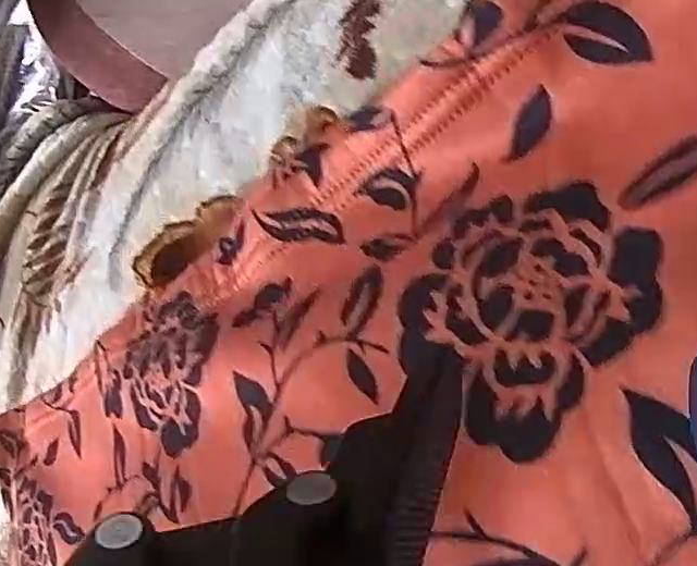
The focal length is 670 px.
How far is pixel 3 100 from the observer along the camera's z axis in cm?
68.6

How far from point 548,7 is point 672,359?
112mm

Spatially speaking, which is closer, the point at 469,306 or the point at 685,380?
the point at 685,380

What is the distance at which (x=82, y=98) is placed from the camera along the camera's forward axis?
62.4 centimetres

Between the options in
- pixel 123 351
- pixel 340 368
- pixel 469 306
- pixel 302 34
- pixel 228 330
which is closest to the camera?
pixel 469 306

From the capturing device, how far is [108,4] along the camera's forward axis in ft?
1.66

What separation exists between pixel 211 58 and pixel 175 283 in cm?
21.7

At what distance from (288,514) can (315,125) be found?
0.716 ft

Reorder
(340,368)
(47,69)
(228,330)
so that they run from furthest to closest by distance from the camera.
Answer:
(47,69) → (228,330) → (340,368)

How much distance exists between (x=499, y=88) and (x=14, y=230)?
57.6 centimetres

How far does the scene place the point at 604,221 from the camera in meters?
0.16

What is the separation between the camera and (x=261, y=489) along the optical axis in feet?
0.70

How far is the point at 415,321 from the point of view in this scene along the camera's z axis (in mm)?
189

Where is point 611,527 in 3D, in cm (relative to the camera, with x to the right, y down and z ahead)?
(5.3, 5.5, 13.1)

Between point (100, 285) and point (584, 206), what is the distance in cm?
36.7

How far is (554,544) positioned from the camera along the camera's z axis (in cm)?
13.9

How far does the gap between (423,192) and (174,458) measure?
0.15m

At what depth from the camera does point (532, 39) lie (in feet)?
0.60

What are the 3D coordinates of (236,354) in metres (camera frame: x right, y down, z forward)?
(-0.041, 0.026, 0.241)

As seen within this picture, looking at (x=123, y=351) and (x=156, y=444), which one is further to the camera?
(x=123, y=351)

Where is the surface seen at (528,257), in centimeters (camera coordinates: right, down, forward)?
(4.7, -0.7, 17.2)

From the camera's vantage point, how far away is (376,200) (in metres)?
0.23

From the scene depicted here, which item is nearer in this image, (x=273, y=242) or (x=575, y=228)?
(x=575, y=228)
